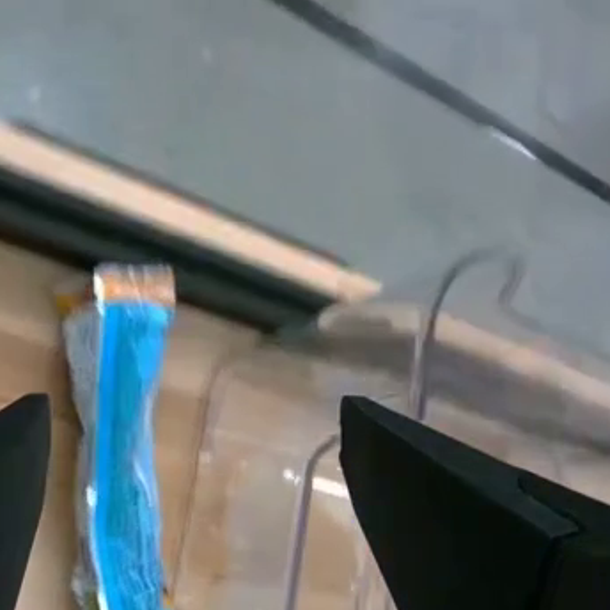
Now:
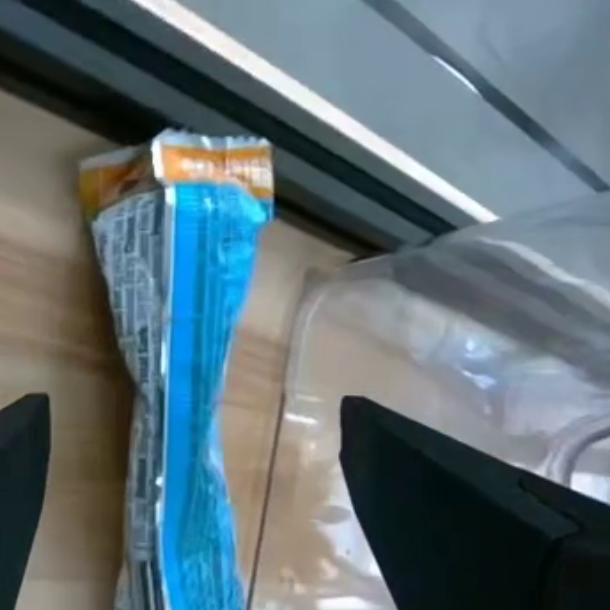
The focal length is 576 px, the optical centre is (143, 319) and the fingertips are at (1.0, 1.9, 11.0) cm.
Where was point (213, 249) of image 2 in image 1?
[123, 339]
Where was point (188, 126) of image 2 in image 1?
[121, 261]
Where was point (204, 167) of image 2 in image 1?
[128, 288]
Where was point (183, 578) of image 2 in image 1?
[111, 553]
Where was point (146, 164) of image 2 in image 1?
[92, 288]
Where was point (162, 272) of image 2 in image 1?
[92, 354]
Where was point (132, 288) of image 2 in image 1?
[81, 366]
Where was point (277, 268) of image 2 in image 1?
[198, 347]
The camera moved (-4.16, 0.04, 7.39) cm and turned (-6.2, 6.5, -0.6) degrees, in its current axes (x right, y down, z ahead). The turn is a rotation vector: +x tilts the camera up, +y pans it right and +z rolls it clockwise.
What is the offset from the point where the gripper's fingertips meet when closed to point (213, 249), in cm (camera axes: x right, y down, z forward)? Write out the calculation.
In image 1: (123, 339)
Lens distortion: small
With the camera's turn undone = (123, 339) rotated by (6.2, -6.5, 0.6) degrees = (57, 276)
Parallax in x = 57 - 213 = -156 px
Pixels from centre = 57 - 143 = -86 px
Depth = (focal length * move right - pixels from centre * move ahead) / parallax = (576 * (-4.16) - (-86) * 7.39) / (-156) = (-2396.16 - (-635.54)) / (-156) = -1760.62 / (-156) = 11.3 cm
Right of the camera = (x - centre x) * depth / focal length = (213 - 143) * 11.3 / 576 = 1.4 cm
Down from the camera = (y - centre y) * depth / focal length = (249 - 319) * 11.3 / 576 = -1.4 cm
From the fingertips = (right, down, depth) - fingertips = (1.4, -1.4, 11.3) - (1.0, 1.9, 11.0) = (0.4, -3.3, 0.3) cm
Between the fingers? no
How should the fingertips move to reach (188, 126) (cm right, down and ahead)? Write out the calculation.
In image 1: (121, 261)
Lens distortion: small
With the camera's turn undone = (121, 261) rotated by (6.2, -6.5, 0.6) degrees = (55, 195)
Parallax in x = 55 - 188 = -133 px
Pixels from centre = 55 - 143 = -88 px
Depth = (focal length * move right - pixels from centre * move ahead) / parallax = (576 * (-4.16) - (-88) * 7.39) / (-133) = (-2396.16 - (-650.32)) / (-133) = -1745.84 / (-133) = 13.1 cm
Right of the camera = (x - centre x) * depth / focal length = (188 - 143) * 13.1 / 576 = 1.0 cm
Down from the camera = (y - centre y) * depth / focal length = (126 - 319) * 13.1 / 576 = -4.4 cm
From the fingertips = (right, down, depth) - fingertips = (1.0, -4.4, 13.1) - (1.0, 1.9, 11.0) = (0.0, -6.3, 2.1) cm
Between the fingers? no
